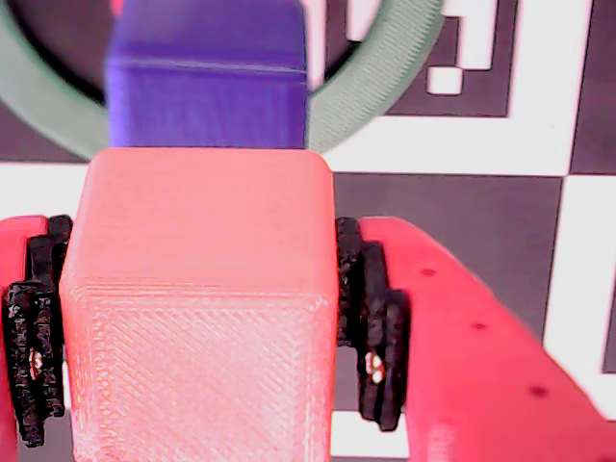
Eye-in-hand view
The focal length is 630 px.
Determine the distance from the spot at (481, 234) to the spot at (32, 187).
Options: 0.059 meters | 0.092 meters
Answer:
0.092 meters
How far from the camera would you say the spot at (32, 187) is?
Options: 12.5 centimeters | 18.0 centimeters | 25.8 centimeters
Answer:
12.5 centimeters
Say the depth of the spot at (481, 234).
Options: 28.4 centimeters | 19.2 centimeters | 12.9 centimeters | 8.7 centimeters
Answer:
12.9 centimeters
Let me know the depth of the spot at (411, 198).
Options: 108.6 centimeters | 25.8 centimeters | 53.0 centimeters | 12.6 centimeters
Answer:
12.6 centimeters
